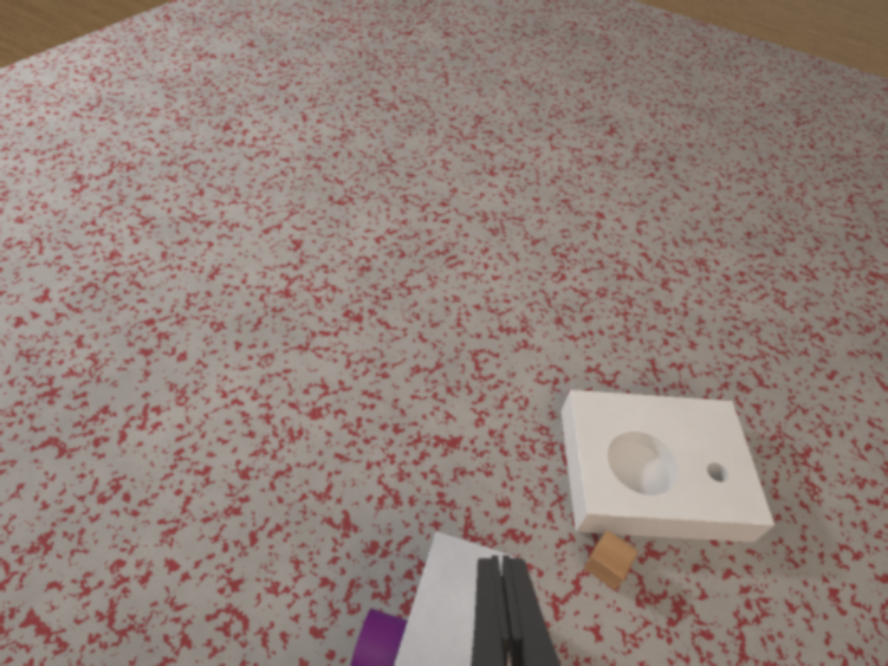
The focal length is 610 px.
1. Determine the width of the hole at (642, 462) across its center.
2 in
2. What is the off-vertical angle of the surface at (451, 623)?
90 deg
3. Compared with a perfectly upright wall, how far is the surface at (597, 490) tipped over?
90 deg
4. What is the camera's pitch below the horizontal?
49 deg
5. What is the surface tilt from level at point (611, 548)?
0 deg
